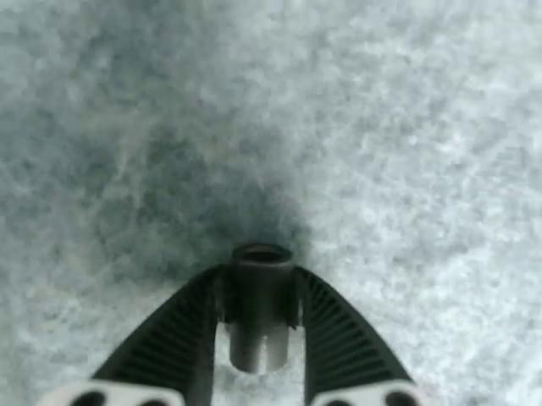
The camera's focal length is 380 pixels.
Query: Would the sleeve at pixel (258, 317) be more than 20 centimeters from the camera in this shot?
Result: No
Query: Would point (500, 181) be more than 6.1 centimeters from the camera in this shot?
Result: Yes
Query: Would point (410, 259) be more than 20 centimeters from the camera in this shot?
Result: No
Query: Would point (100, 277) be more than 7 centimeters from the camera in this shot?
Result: Yes
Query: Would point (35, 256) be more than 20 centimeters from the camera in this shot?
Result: No
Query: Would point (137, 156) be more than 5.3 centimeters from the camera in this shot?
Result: Yes
